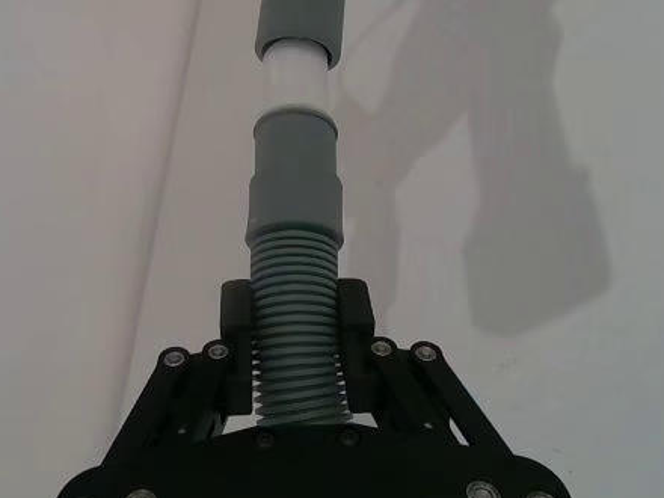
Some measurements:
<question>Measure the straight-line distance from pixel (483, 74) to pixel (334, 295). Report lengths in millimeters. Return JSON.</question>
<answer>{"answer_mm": 190}</answer>
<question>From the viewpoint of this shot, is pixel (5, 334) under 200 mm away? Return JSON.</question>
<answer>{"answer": false}</answer>
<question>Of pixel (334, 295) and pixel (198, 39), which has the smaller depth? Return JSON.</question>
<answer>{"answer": "pixel (334, 295)"}</answer>
